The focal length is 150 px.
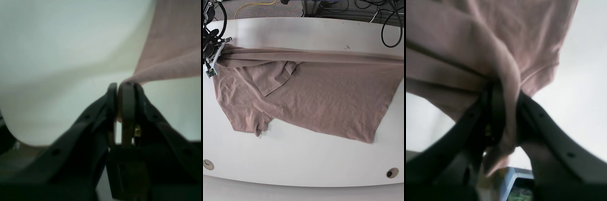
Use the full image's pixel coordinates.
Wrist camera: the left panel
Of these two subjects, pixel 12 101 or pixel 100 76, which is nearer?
pixel 100 76

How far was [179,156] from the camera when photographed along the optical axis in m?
0.06

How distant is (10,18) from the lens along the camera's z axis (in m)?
0.25

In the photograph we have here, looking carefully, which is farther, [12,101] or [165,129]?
[12,101]

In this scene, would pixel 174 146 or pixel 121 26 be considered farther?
pixel 121 26

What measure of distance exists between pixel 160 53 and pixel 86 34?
0.336 ft

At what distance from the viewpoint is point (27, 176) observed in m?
0.06

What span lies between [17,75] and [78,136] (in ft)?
0.80

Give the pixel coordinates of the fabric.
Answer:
[134,79]

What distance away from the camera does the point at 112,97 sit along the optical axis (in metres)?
0.10

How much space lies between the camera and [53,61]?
242mm

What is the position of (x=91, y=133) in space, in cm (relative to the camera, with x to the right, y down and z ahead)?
(-0.4, 1.7, 8.0)

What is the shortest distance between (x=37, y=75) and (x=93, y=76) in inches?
3.78

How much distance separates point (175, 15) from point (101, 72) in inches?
4.55

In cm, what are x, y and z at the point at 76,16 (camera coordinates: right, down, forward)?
(-3.0, -11.2, 20.9)

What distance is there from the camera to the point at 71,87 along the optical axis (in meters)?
0.24

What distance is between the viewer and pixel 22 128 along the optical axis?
0.30m

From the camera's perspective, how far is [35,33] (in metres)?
0.24
